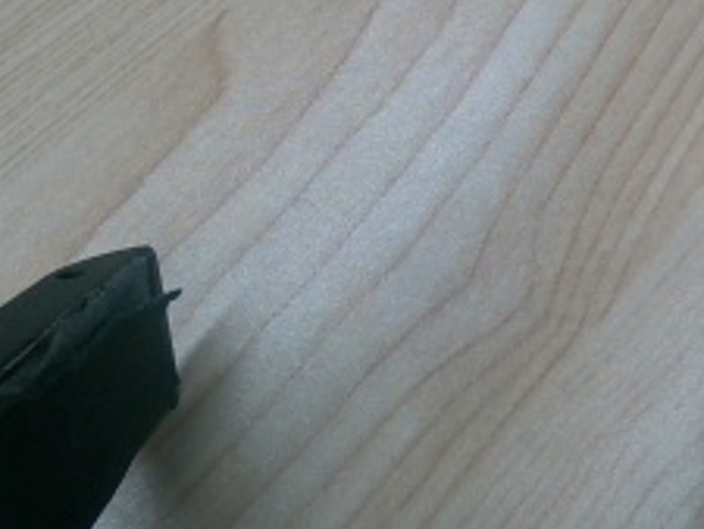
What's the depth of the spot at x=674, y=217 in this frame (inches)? 4.0 inches
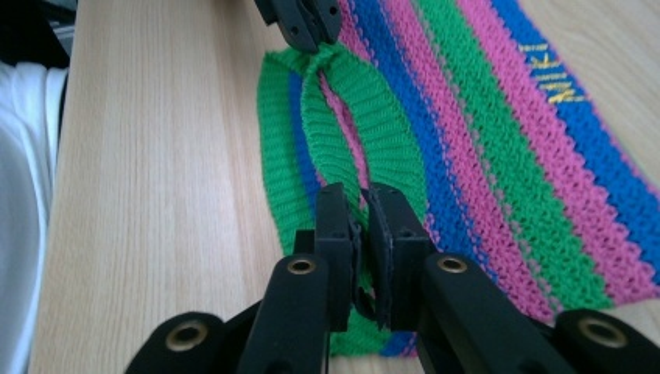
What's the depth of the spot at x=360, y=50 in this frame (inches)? 7.3 inches
